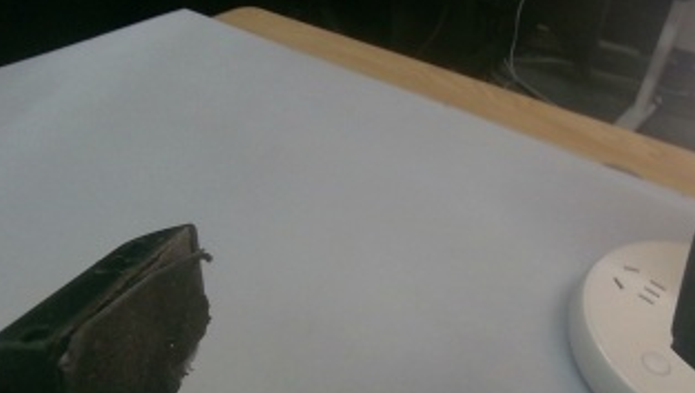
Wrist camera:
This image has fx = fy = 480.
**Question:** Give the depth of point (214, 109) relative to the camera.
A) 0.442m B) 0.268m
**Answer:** A) 0.442m

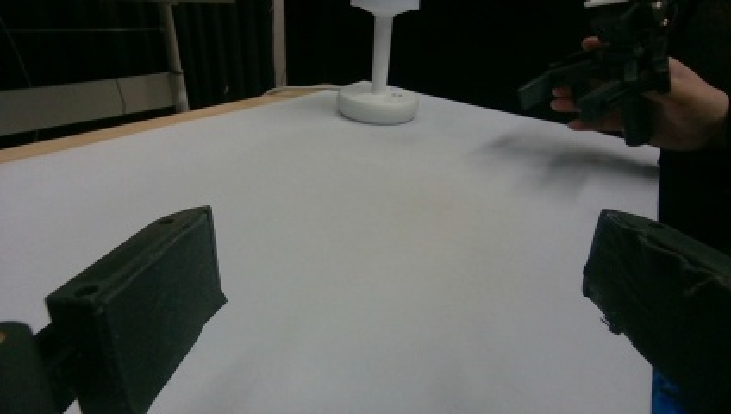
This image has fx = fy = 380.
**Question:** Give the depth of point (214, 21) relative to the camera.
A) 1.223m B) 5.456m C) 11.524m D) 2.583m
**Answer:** A) 1.223m

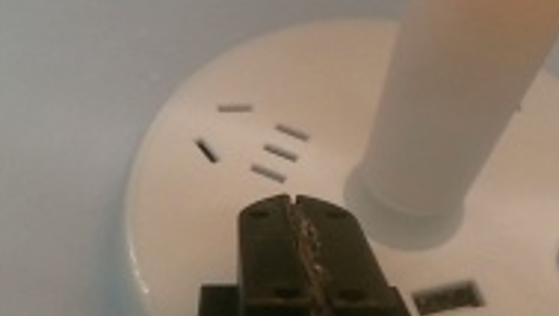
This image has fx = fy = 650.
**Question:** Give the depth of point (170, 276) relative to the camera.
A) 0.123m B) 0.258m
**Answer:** A) 0.123m

